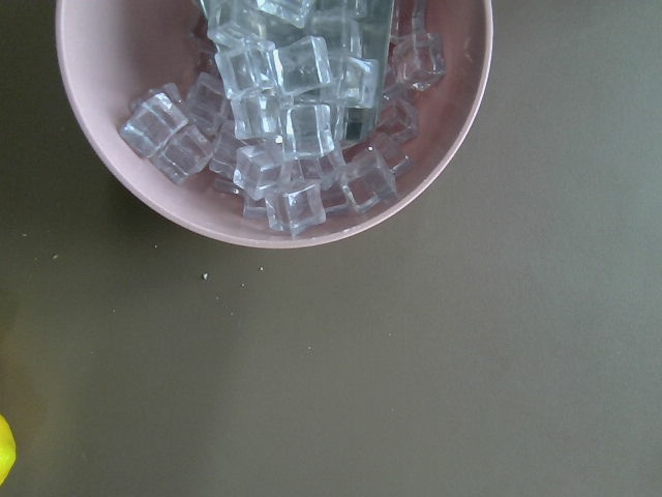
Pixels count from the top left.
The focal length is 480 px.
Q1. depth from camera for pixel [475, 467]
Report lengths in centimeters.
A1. 32.6 centimeters

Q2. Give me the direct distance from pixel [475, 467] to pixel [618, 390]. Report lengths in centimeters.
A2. 11.1 centimeters

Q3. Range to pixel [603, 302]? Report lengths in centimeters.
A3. 32.4 centimeters

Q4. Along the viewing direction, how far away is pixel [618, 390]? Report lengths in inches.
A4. 12.8 inches

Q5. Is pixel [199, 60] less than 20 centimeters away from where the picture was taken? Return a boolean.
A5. false

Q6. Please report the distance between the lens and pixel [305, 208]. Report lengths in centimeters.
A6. 24.2 centimeters

